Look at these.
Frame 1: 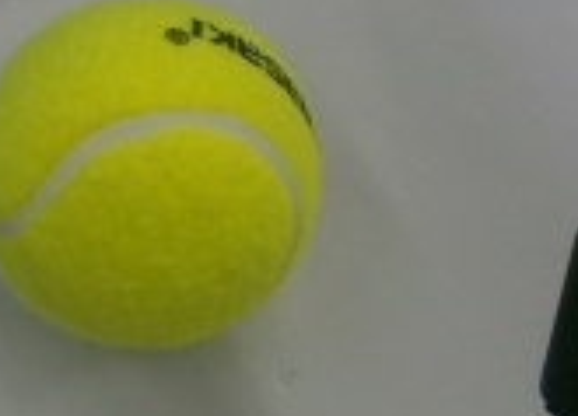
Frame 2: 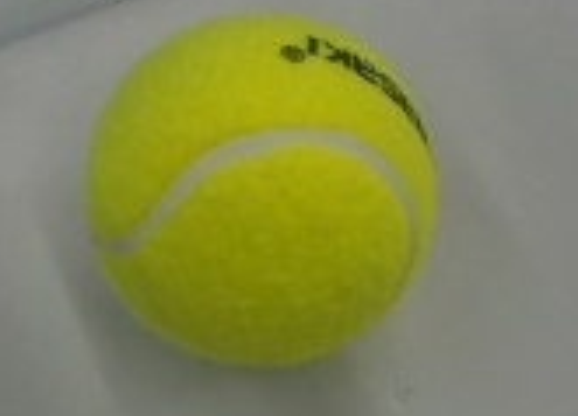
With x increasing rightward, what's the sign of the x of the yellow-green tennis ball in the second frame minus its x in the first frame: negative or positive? Positive
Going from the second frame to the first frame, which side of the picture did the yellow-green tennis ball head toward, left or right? Left
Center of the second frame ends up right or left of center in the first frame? Left
